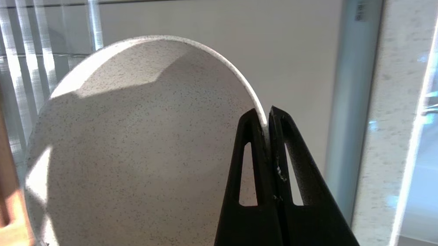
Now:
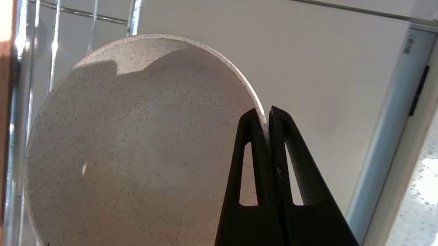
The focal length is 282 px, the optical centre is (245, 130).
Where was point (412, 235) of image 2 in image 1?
[377, 193]
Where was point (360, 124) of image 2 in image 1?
[317, 98]
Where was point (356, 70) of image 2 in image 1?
[304, 50]
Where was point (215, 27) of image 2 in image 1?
[179, 36]
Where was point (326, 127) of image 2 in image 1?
[288, 106]
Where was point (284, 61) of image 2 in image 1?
[240, 54]
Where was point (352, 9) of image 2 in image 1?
out of view
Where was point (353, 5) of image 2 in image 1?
out of view
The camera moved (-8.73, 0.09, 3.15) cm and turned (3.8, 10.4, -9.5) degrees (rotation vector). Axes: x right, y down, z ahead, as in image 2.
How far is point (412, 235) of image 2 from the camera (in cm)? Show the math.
Match in image 1: (377, 193)
Lens distortion: small
Without the rotation = (377, 193) rotated by (-3.8, -10.4, 9.5) degrees = (308, 224)
Shift in x = 308 - 412 = -104 px
Pixels from centre = 308 - 245 = 63 px
Depth = (focal length × move right - pixels from centre × move ahead) / shift = (282 × (-8.73) - 63 × 3.15) / (-104) = (-2461.86 - 198.45) / (-104) = -2660.31 / (-104) = 25.6 cm
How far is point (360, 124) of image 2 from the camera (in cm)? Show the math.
Match in image 1: (317, 98)
Lens distortion: small
Without the rotation = (317, 98) rotated by (-3.8, -10.4, 9.5) degrees = (267, 125)
Shift in x = 267 - 360 = -93 px
Pixels from centre = 267 - 245 = 22 px
Depth = (focal length × move right - pixels from centre × move ahead) / shift = (282 × (-8.73) - 22 × 3.15) / (-93) = (-2461.86 - 69.3) / (-93) = -2531.16 / (-93) = 27.2 cm
